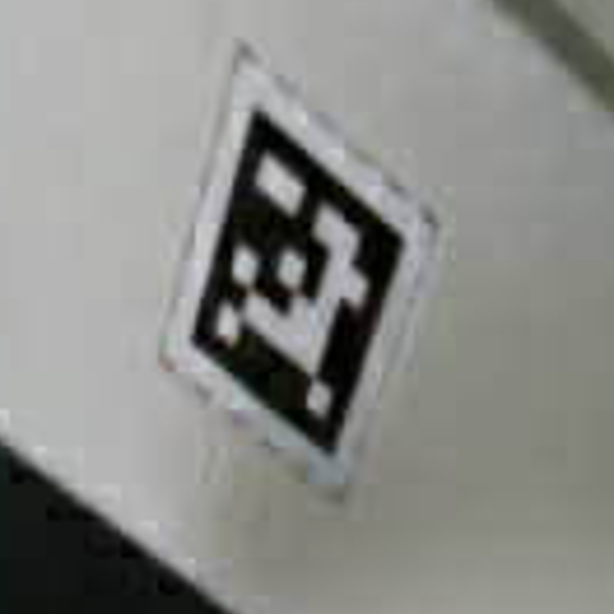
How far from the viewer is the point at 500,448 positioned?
0.297 feet

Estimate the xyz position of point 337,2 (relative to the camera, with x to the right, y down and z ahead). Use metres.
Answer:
(0.003, -0.018, 0.079)

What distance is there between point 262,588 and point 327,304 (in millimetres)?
25

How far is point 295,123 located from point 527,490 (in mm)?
39

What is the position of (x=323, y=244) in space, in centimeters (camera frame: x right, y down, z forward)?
(0.2, -0.4, 8.6)

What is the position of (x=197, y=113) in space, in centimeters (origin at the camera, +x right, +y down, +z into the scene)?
(-1.2, -1.2, 8.4)

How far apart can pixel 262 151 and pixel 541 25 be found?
3.3 cm

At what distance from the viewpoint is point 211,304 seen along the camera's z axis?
0.294 feet

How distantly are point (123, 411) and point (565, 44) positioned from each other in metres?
0.06

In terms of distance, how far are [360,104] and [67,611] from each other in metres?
0.28

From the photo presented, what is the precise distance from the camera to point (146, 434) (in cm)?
9.5

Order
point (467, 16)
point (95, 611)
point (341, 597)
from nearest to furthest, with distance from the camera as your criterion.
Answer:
point (467, 16) < point (341, 597) < point (95, 611)

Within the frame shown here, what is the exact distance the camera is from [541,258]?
8.4 cm

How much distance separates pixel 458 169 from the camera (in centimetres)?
8.2

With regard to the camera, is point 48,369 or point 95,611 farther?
point 95,611

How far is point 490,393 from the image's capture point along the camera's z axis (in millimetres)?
89

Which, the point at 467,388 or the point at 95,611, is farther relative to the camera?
the point at 95,611

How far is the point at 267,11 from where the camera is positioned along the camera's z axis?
0.08 metres

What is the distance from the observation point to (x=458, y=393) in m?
0.09

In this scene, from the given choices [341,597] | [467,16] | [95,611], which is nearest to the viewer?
[467,16]

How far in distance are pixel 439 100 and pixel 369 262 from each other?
0.01m

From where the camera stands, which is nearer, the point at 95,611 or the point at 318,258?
the point at 318,258

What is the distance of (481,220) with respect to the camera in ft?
0.27
